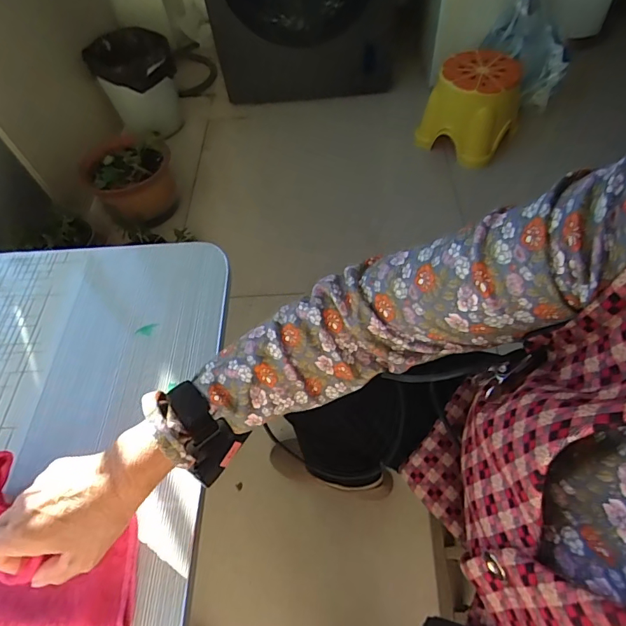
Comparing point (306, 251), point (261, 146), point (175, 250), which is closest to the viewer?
point (175, 250)

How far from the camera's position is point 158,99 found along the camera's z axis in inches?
60.09

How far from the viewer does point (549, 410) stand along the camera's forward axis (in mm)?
237

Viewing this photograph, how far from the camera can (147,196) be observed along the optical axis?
4.108 feet

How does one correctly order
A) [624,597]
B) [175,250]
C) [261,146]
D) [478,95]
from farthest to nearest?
[261,146] → [478,95] → [175,250] → [624,597]

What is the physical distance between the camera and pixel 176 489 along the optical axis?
440 millimetres

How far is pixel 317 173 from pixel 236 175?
0.332 meters

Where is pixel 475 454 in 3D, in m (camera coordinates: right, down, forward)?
(0.114, 0.099, 0.313)

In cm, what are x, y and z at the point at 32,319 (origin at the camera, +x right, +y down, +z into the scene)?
(-36.7, 0.9, 58.5)

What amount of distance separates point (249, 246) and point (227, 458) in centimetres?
161.8

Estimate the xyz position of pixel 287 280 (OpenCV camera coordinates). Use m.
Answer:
(-0.124, -0.155, 2.162)

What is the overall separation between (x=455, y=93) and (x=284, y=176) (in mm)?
771

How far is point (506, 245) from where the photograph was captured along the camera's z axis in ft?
0.870

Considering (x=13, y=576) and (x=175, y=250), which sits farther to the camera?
(x=175, y=250)

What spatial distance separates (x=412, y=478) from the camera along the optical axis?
1.514ft

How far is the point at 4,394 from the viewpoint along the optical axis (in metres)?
0.522

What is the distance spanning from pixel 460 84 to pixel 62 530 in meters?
1.425

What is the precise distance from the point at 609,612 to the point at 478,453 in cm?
11.6

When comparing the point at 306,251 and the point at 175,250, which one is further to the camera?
the point at 306,251

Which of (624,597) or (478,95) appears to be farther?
(478,95)

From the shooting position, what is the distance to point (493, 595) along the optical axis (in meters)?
0.286

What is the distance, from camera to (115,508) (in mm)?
326

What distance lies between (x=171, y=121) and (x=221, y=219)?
1.327ft
